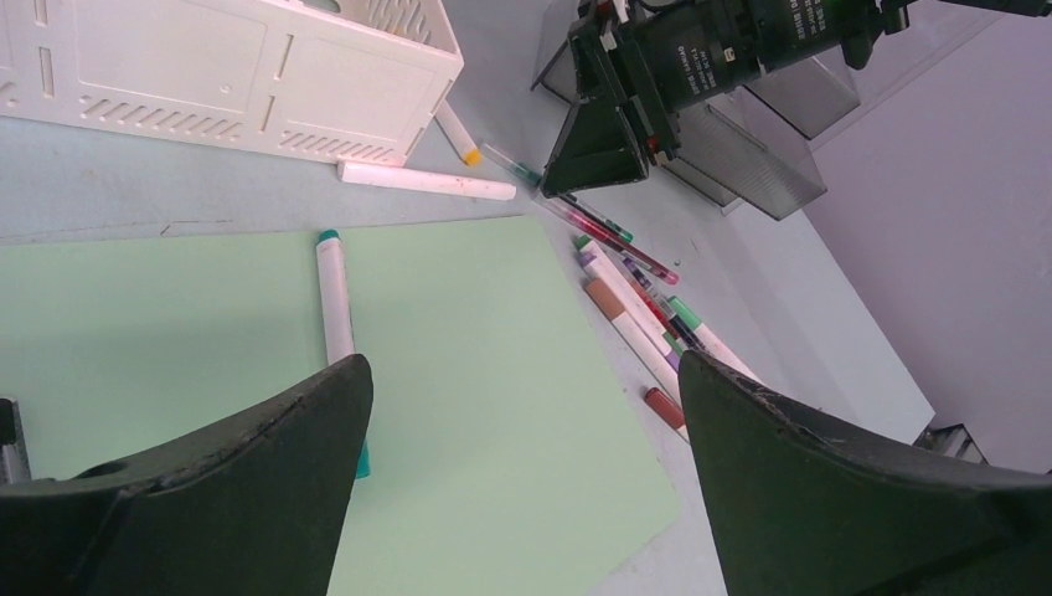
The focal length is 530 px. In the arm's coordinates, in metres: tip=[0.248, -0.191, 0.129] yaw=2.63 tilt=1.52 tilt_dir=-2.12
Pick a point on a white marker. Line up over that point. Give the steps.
White marker: at (370, 174)
Spot straight below the gripper: (373, 478)
Gap right in the picture ≈ -0.033 m
Gap up in the picture ≈ 0.165 m
Picture right, in the arm's axes = (cos(yaw), sin(yaw)) = (cos(2.63), sin(2.63)) = (-0.872, 0.490)
Picture up, in the arm's axes = (-sin(yaw), cos(yaw)) = (-0.490, -0.872)
Move = gap right × picture right + gap up × picture up = -0.033 × (-0.872, 0.490) + 0.165 × (-0.490, -0.872) = (-0.052, -0.160) m
New position = tip + move = (0.248, -0.191) + (-0.052, -0.160) = (0.196, -0.351) m
Length of the move = √((-0.052)² + (-0.160)²) = 0.168 m
Already lined up (within 0.02 m)? 0.168 ≥ 0.02, so no
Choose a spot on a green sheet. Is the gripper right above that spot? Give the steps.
Green sheet: at (163, 329)
Spot straight below the gripper: (373, 478)
Gap right in the picture ≈ -0.095 m
Gap up in the picture ≈ 0.042 m
Picture right, in the arm's axes = (cos(yaw), sin(yaw)) = (cos(2.63), sin(2.63)) = (-0.872, 0.490)
Picture up, in the arm's axes = (-sin(yaw), cos(yaw)) = (-0.490, -0.872)
Move = gap right × picture right + gap up × picture up = -0.095 × (-0.872, 0.490) + 0.042 × (-0.490, -0.872) = (0.062, -0.083) m
New position = tip + move = (0.248, -0.191) + (0.062, -0.083) = (0.310, -0.274) m
Length of the move = √(0.062² + (-0.083)²) = 0.104 m
Lined up (within 0.02 m)? 0.104 ≥ 0.02, so no
